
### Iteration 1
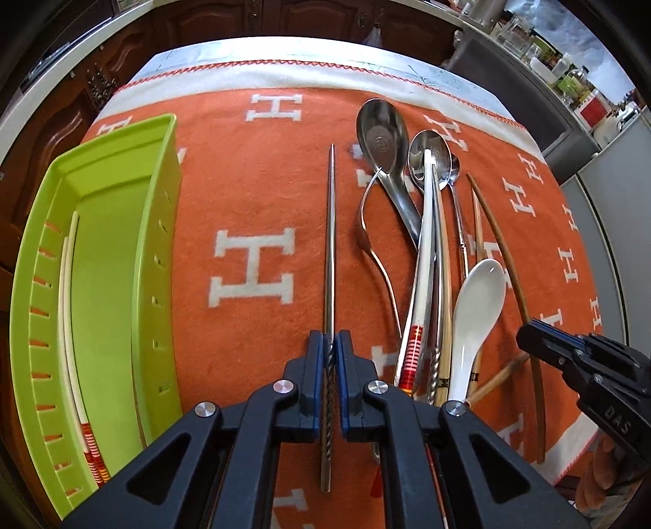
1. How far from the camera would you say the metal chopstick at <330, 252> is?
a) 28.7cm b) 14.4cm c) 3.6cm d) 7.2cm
b)
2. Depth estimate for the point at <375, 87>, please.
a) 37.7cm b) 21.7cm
b)
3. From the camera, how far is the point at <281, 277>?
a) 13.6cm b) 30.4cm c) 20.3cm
a)
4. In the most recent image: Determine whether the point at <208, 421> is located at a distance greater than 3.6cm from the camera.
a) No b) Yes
b)
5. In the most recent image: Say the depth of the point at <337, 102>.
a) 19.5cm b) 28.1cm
a)

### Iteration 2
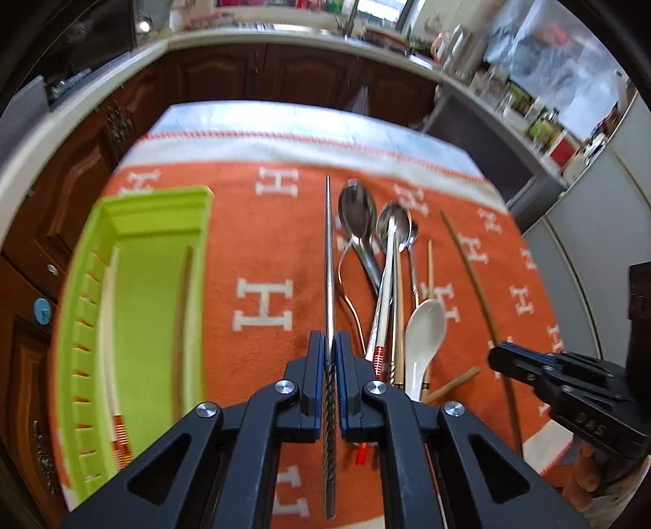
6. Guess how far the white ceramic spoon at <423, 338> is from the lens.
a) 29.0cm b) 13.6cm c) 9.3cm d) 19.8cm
d)
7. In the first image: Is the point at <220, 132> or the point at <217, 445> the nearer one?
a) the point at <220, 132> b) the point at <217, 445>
b)
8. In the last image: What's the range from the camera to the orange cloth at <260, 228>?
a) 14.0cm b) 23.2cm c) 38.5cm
b)
